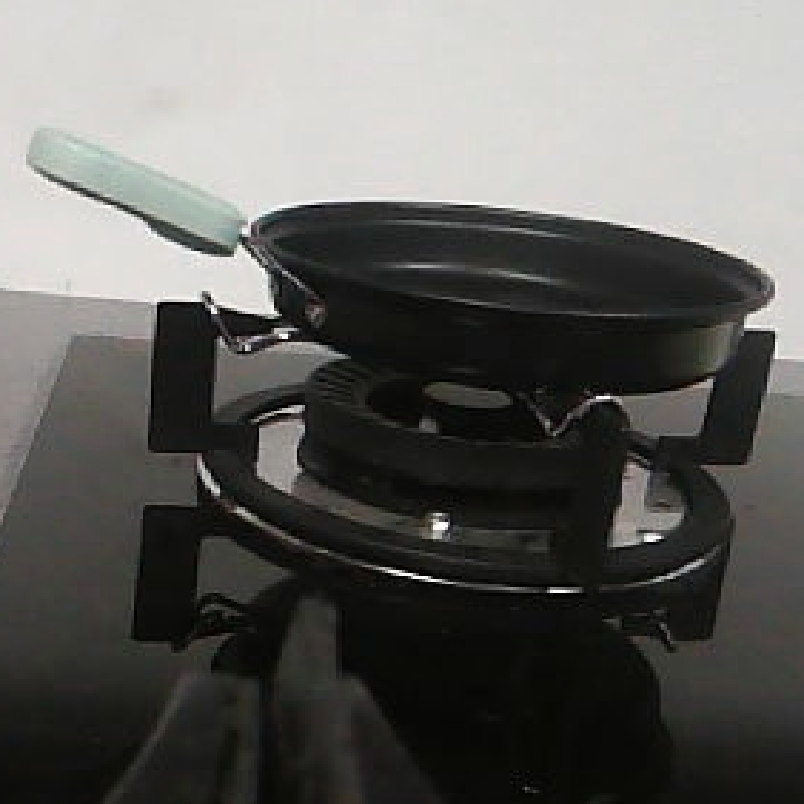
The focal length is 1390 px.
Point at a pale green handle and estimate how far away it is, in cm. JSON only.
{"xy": [189, 218], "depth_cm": 38.1}
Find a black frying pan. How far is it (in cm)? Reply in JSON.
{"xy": [506, 312], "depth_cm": 37.0}
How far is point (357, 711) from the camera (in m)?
0.11
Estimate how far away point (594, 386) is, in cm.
38.7
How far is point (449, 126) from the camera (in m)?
0.71
